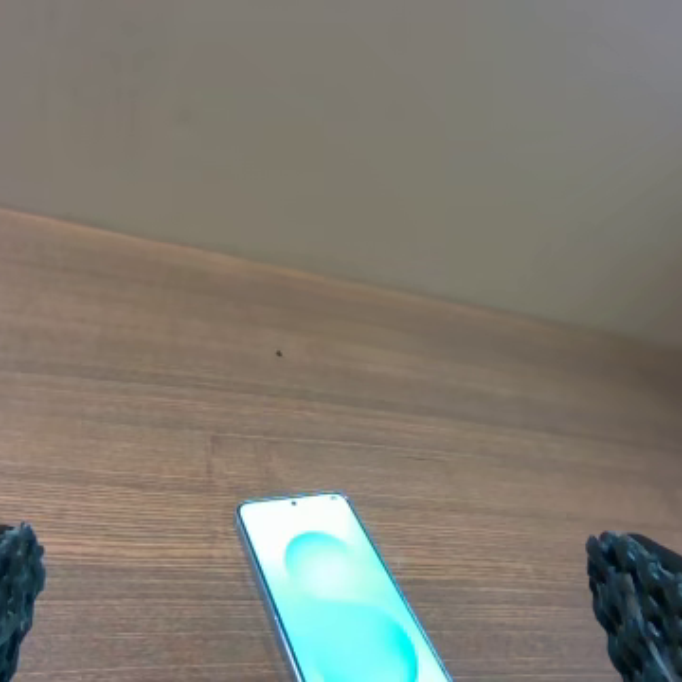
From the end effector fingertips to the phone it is 215 mm.
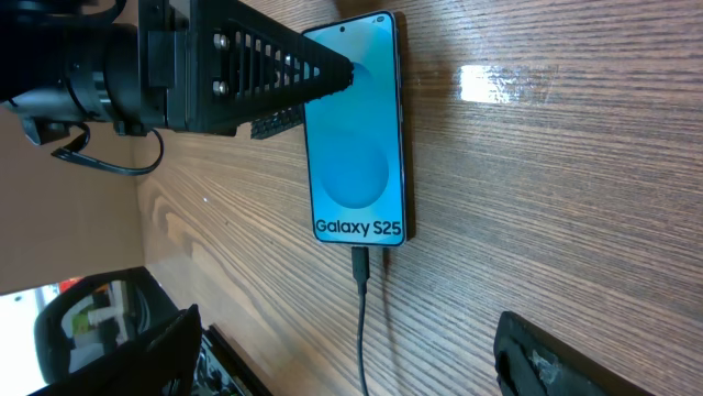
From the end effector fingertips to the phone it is 161 mm.
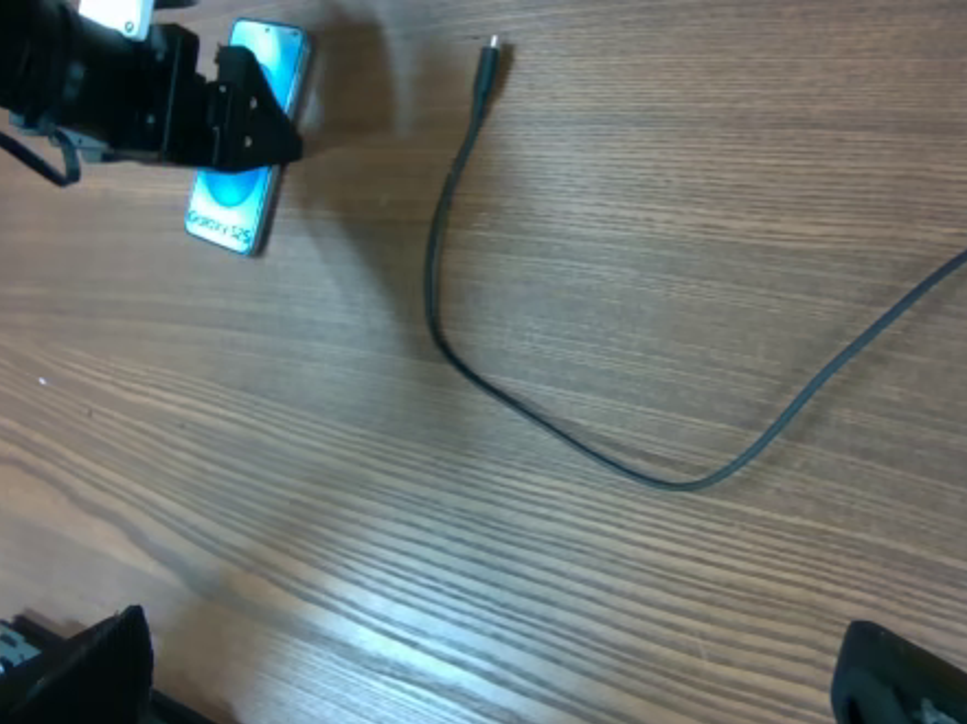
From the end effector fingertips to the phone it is 434 mm.
